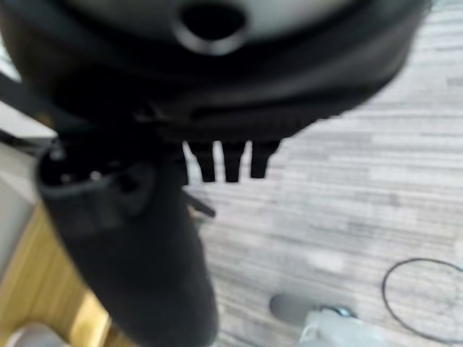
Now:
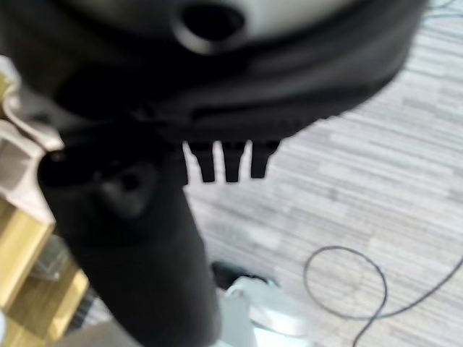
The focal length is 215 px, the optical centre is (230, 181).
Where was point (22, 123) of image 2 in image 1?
hidden
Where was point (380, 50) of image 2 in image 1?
on the gripper
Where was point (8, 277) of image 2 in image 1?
[97, 329]
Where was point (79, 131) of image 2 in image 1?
on the gripper
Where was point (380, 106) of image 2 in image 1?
[421, 94]
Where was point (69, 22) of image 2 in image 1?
on the gripper
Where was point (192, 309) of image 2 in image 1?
on the gripper
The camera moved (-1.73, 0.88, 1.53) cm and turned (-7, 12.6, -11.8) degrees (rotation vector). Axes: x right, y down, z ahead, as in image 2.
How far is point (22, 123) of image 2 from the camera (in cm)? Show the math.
Same point in image 1: hidden, so can't triangulate
Depth by eye ≈ 35.5 cm
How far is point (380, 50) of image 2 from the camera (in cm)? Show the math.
Same point in image 1: it moves with the camera, so can't triangulate
Depth by eye ≈ 5.3 cm
